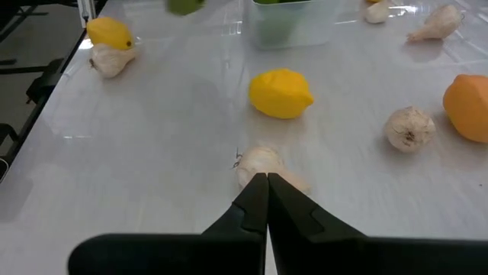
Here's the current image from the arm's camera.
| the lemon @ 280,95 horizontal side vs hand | Right. |
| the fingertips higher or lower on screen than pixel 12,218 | Higher. |
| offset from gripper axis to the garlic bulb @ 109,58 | Left 0.181 m; up 0.042 m. |
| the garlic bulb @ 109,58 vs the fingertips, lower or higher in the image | Higher. |
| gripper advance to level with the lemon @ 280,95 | 0.150 m. |
